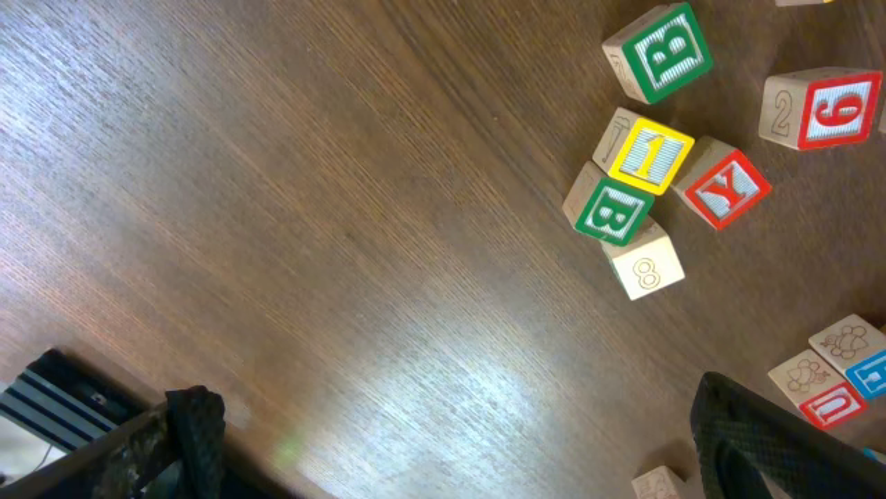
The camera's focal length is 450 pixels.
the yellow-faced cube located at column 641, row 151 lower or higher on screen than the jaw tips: Higher
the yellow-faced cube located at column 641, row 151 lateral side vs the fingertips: Right
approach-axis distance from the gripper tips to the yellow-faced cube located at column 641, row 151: 5.4 inches
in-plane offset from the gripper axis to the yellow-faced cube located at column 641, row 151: Right 3.6 inches; up 0.9 inches
